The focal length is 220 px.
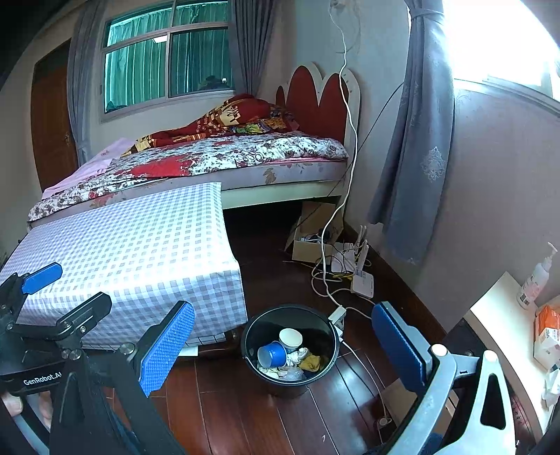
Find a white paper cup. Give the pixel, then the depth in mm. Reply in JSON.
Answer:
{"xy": [291, 338], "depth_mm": 593}

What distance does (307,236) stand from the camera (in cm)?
116.8

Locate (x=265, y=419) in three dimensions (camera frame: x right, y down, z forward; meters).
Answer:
(-0.050, 0.545, 0.488)

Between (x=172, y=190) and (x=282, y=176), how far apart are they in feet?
1.679

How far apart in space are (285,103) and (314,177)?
119.4cm

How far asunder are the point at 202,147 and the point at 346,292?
1.075 m

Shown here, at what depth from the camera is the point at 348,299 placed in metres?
0.893

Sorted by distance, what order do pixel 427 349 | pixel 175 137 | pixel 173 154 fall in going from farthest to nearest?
pixel 175 137
pixel 173 154
pixel 427 349

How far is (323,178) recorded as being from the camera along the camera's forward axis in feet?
3.525

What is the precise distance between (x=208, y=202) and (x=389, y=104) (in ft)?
2.854

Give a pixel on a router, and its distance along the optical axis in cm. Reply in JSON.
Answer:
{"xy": [362, 284], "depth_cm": 92.2}

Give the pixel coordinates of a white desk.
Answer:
[497, 315]

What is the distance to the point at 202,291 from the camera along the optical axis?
43.2 cm

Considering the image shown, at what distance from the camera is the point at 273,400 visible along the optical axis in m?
0.545

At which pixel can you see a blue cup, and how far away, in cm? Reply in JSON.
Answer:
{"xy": [272, 354], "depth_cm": 54.9}

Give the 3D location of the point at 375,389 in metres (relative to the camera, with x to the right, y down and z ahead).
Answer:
(0.319, 0.508, 0.556)

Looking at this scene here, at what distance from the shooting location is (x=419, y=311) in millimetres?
763

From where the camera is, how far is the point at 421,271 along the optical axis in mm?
761

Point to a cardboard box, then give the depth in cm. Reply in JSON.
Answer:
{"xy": [312, 242], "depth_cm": 106.3}

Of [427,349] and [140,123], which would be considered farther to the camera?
[140,123]

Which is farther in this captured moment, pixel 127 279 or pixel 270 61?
pixel 270 61

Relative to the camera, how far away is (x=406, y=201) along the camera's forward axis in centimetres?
59.8
